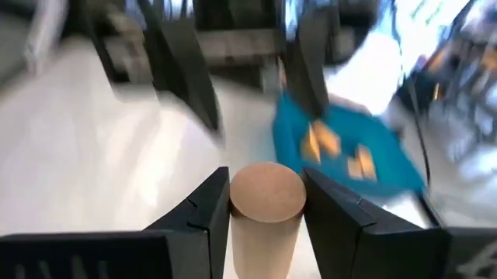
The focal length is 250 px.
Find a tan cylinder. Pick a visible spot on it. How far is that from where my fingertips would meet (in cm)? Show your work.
Where the fingertips would meet: pixel (271, 180), depth ≈ 10.9 cm
Tan cylinder: pixel (268, 189), depth ≈ 9.4 cm
Ahead = object depth − fingertip depth = 9.4 − 10.9 = -1.5 cm
Right of the fingertips ≈ -0.2 cm
Down from the fingertips ≈ 0.1 cm
Distance = √(ahead² + right² + down²) = √((-1.5)² + (-0.2)² + 0.1²) = 1.5 cm
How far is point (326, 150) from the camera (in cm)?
49.4
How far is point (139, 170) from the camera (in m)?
0.334
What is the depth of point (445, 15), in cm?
321.0
